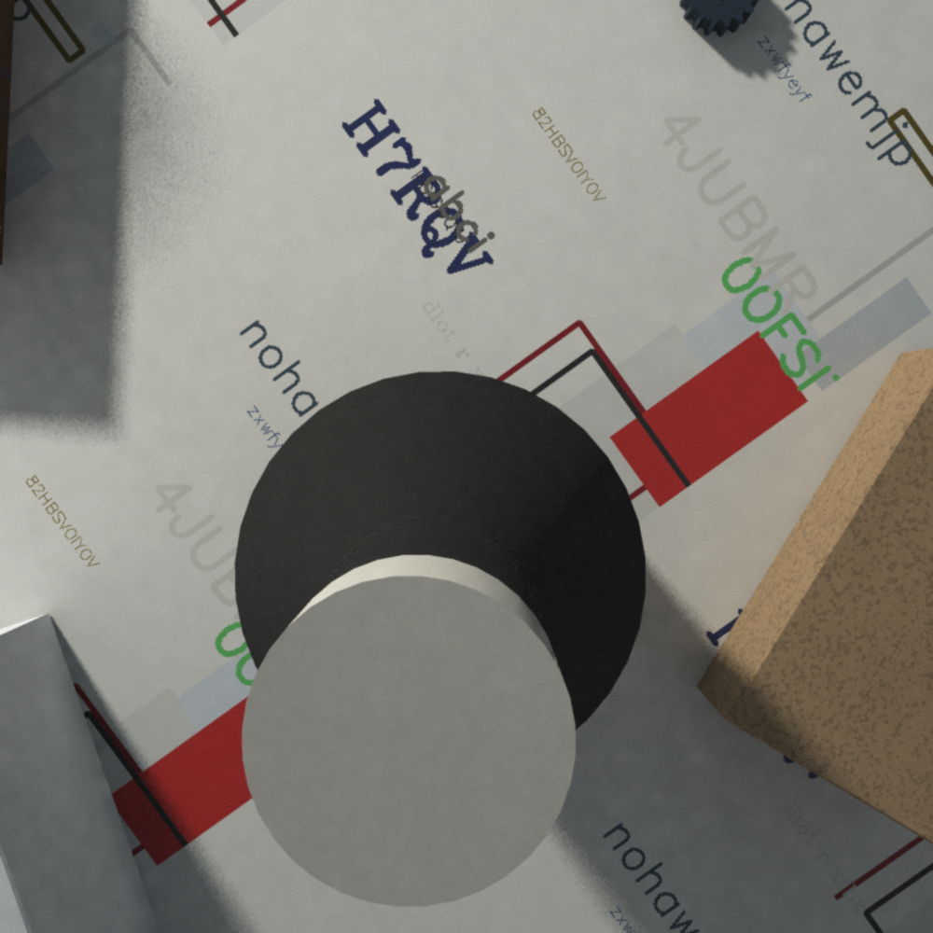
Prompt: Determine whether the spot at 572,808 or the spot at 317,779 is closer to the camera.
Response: The spot at 317,779.

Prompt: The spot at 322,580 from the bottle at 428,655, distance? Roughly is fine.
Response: 68 mm.

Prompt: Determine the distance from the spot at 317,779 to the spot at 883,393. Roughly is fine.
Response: 332 mm.

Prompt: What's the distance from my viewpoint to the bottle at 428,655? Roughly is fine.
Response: 108 mm.

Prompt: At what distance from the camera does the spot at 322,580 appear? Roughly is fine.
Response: 175 mm.

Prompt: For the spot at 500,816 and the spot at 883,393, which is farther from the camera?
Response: The spot at 883,393.

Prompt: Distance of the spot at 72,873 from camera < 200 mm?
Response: Nope.

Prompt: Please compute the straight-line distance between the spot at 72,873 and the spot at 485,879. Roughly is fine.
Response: 293 mm.

